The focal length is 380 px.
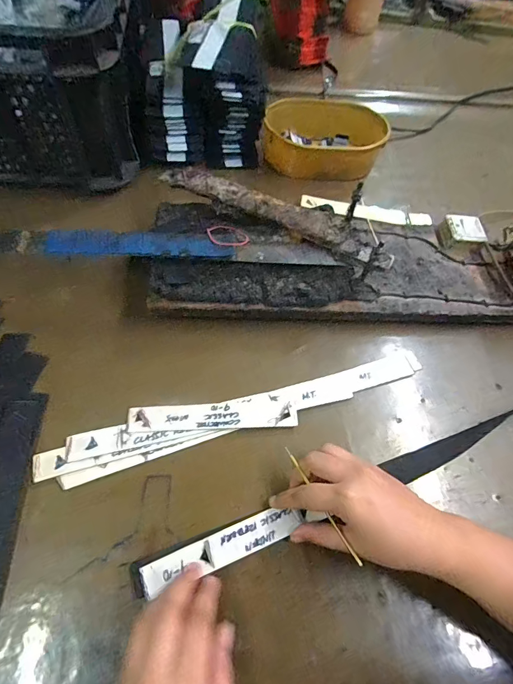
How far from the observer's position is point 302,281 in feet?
1.44

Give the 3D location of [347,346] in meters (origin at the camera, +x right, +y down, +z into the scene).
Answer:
(0.106, 0.006, 0.444)

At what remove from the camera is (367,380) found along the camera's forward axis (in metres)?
0.42

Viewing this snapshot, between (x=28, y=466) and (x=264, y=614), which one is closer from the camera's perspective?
(x=264, y=614)

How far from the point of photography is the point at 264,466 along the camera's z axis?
0.36m

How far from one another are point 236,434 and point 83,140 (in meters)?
0.42

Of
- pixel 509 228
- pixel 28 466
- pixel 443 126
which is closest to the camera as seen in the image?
pixel 28 466

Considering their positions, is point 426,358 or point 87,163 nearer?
point 426,358

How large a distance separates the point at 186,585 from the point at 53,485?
0.15 meters

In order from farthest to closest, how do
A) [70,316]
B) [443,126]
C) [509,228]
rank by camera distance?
[443,126] → [509,228] → [70,316]

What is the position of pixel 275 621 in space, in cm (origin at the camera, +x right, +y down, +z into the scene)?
(1.5, 22.4, 30.7)

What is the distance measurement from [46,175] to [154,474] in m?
0.43

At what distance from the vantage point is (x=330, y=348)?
1.451 feet

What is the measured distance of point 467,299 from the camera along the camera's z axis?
463 mm

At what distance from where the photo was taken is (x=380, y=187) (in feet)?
2.02

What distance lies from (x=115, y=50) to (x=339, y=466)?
497 mm

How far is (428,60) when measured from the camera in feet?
3.62

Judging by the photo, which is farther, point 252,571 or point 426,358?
point 426,358

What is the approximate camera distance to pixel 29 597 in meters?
0.30

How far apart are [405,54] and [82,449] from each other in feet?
4.39

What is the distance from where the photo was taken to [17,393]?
374mm

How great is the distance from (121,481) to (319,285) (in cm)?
28.6

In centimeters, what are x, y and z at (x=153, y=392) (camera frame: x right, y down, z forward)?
(-11.1, 5.4, 40.9)
